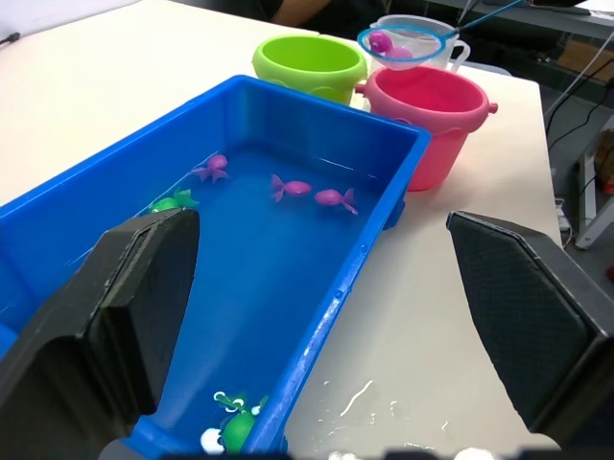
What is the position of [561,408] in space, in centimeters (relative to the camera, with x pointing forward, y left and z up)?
(6.3, -4.3, -3.1)

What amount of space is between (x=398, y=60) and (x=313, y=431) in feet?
1.064

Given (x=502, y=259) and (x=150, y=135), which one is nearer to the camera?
(x=502, y=259)

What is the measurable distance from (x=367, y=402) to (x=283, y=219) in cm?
15.5

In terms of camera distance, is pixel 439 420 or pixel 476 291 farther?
pixel 439 420

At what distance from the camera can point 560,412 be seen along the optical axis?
6.4 cm

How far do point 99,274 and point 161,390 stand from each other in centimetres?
2.6

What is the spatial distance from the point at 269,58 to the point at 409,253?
0.801 ft

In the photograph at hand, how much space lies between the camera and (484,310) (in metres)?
0.084

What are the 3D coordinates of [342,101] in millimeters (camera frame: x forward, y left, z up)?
(364, -34, 122)

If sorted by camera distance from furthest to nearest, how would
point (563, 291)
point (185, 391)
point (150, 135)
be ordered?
point (150, 135) > point (185, 391) > point (563, 291)

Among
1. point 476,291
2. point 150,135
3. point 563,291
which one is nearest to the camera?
point 563,291

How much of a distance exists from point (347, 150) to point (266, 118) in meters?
0.088

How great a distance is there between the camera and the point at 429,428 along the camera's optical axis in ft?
0.703

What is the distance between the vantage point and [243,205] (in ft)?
1.056

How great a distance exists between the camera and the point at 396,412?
0.718 ft

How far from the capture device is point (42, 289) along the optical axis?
24.3 centimetres

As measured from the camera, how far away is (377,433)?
0.210m

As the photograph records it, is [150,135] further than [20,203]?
Yes

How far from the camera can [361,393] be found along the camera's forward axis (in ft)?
0.739

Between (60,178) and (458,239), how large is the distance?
0.766 feet

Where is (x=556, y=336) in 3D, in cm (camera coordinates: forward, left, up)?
(6.2, -4.1, -1.8)

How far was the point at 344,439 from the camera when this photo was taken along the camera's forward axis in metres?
0.205
